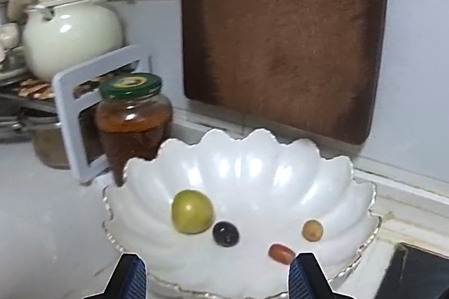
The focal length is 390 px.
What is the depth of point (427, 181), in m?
0.418
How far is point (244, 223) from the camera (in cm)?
44.6
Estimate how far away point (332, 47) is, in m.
0.392
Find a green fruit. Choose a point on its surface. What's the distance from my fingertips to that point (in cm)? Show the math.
Where the fingertips would meet: at (220, 264), depth ≈ 12.9 cm
Green fruit: at (192, 212), depth ≈ 40.7 cm
Ahead = object depth - fingertip depth = 40.7 - 12.9 = 27.8 cm
Right of the fingertips ≈ -2.8 cm
Down from the fingertips ≈ 2.1 cm
Distance = √(ahead² + right² + down²) = √(27.8² + (-2.8)² + 2.1²) = 28.0 cm
